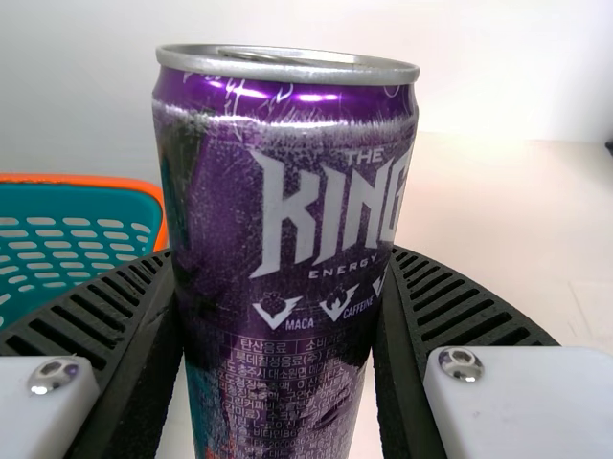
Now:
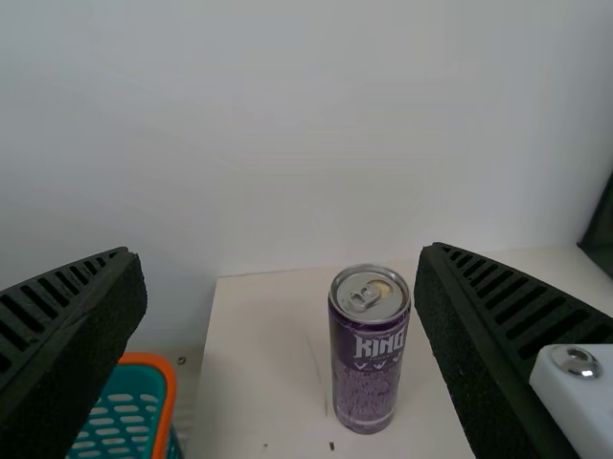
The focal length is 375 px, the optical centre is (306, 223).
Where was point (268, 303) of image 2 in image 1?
hidden
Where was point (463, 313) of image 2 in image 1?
on the gripper
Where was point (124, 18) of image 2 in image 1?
out of view
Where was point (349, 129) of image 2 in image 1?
out of view
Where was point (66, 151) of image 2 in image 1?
out of view
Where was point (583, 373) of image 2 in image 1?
on the gripper
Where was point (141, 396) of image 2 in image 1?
[132, 225]
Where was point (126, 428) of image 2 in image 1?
[116, 256]
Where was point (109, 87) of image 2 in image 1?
out of view
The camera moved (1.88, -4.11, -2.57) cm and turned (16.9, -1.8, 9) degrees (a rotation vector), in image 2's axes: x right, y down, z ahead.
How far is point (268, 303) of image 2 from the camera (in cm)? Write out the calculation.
Match in image 1: hidden, so can't triangulate
Depth by eye ≈ 45.3 cm
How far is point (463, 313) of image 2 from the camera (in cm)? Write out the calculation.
Match in image 1: it moves with the camera, so can't triangulate
Depth by eye ≈ 8.6 cm
